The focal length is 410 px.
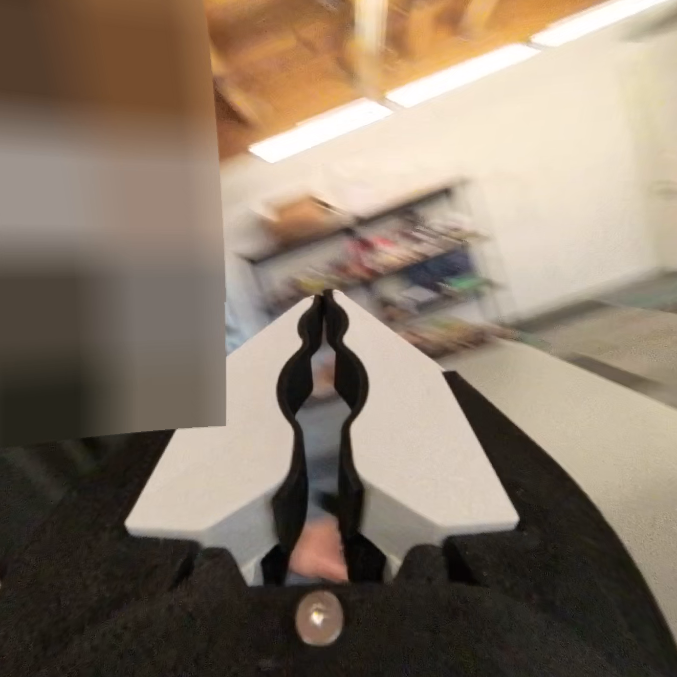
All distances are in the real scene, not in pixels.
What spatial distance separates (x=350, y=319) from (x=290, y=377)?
0.026 meters

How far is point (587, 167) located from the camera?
4507 millimetres

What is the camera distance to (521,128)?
14.693 feet

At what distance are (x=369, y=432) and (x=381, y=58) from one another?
530.1 cm

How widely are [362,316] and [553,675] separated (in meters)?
0.084

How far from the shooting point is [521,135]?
4490 millimetres

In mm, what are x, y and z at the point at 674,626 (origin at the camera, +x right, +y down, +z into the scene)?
(378, 324, 482)

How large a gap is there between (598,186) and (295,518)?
554.2 centimetres

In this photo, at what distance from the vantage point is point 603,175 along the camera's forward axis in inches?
177.57

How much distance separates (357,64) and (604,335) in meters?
3.384

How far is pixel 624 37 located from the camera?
4277 mm

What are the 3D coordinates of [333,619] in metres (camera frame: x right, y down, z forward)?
(-0.001, 0.035, 0.053)

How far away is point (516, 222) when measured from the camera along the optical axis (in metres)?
4.636

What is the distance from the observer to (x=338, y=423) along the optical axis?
12.143ft

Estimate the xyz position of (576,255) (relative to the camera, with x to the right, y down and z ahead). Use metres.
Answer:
(2.667, -0.933, 4.675)

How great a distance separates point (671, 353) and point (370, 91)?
10.886 ft

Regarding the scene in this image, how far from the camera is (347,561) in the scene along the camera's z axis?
1.662 ft

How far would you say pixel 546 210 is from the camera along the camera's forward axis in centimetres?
459.9
